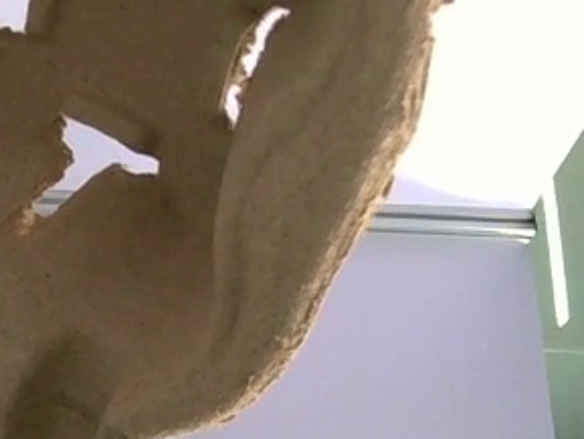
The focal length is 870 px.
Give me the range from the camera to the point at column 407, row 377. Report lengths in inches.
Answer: 41.9 in
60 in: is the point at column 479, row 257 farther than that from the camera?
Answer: no
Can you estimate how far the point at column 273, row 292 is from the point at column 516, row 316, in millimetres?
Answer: 1051 mm
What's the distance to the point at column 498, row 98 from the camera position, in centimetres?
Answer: 98.2 cm
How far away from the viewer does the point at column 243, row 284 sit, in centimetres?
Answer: 11.9 cm
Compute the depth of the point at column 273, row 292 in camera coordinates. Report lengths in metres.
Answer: 0.117 m
